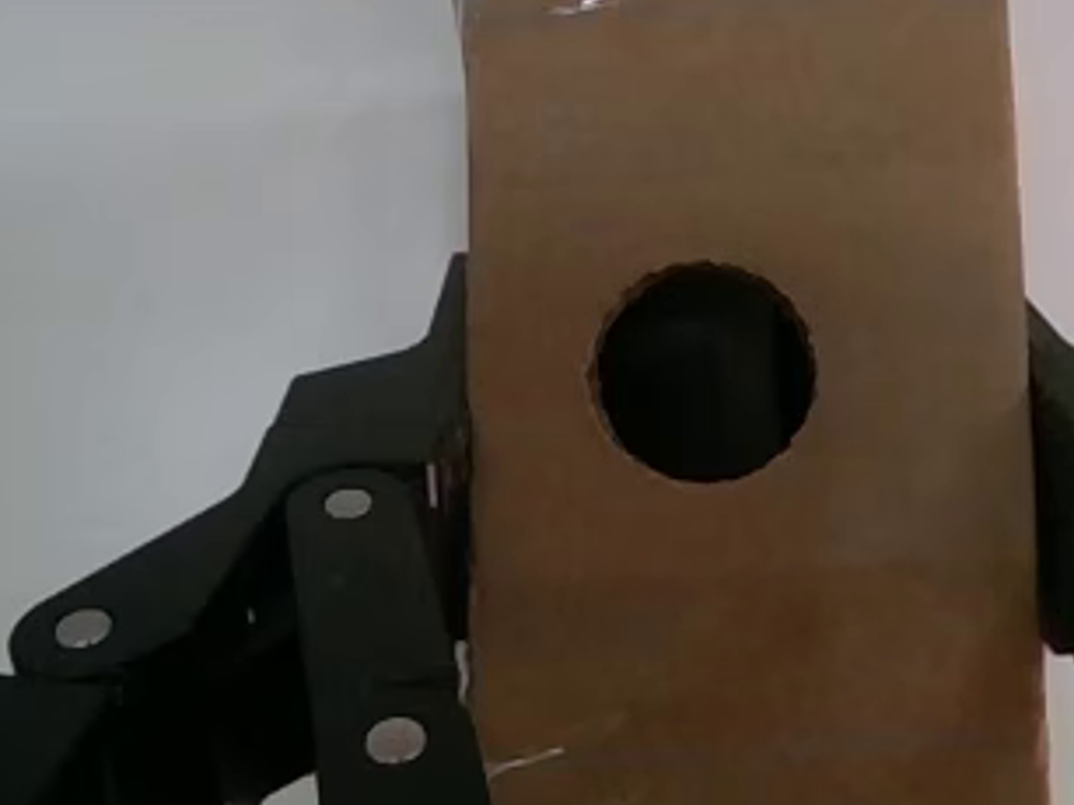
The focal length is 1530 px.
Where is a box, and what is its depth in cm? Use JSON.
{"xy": [753, 582], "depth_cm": 13.5}
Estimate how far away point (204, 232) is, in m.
0.365
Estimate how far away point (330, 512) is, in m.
0.117
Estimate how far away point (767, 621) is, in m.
0.135
